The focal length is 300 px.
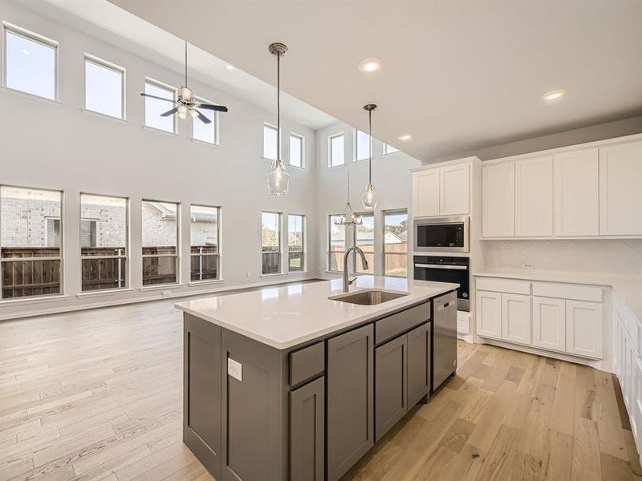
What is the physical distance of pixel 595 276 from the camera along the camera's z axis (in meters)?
3.52

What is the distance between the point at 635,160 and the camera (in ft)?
10.1

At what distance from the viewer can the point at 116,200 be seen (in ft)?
19.1

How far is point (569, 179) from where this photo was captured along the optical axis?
347 cm

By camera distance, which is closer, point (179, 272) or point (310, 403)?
point (310, 403)

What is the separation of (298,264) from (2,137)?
6812 millimetres

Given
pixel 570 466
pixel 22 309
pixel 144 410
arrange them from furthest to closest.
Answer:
1. pixel 22 309
2. pixel 144 410
3. pixel 570 466

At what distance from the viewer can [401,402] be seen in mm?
2106

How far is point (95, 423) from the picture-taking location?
2102 millimetres

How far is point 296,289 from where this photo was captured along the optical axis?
8.39ft

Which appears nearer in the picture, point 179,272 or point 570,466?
point 570,466

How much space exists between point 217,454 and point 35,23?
714 cm

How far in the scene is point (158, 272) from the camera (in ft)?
20.9

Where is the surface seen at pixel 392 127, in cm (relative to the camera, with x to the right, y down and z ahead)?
(85, -136, 362)

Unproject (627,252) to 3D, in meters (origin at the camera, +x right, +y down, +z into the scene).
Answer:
(3.43, 0.13, 3.44)

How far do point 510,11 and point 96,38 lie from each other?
271 inches

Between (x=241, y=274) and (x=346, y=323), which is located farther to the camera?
(x=241, y=274)

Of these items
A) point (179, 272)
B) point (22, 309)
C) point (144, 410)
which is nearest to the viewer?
point (144, 410)

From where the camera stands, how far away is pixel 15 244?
4773 millimetres

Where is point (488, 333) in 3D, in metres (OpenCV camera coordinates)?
(2.11, 1.18, 3.82)

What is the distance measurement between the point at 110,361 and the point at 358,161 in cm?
719

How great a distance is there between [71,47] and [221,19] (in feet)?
18.2

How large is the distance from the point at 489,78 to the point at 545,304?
8.17 ft
